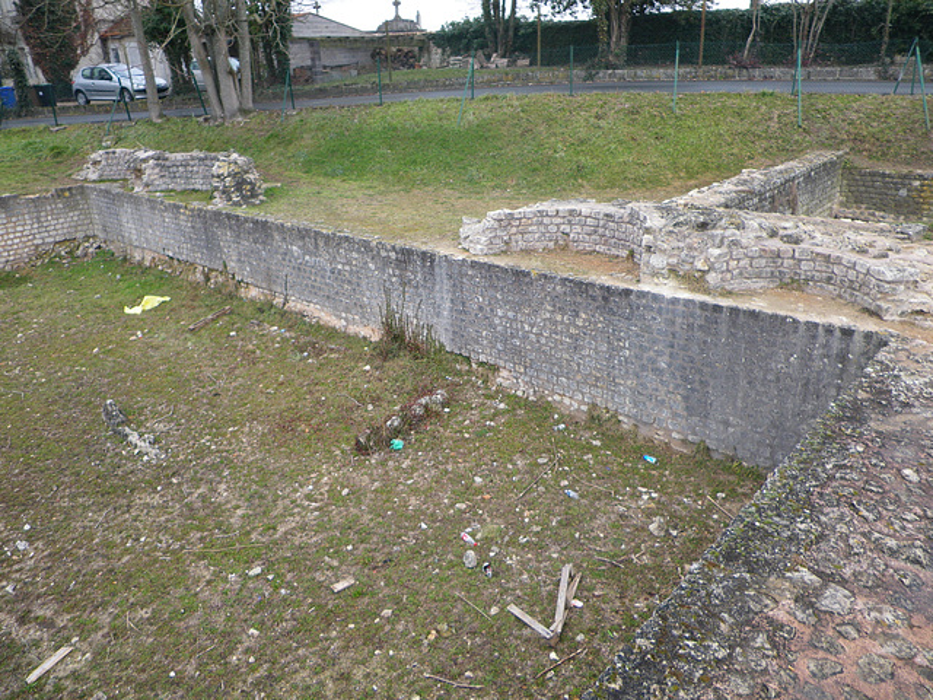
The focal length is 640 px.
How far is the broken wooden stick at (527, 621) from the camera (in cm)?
471.1
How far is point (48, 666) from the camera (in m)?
4.652
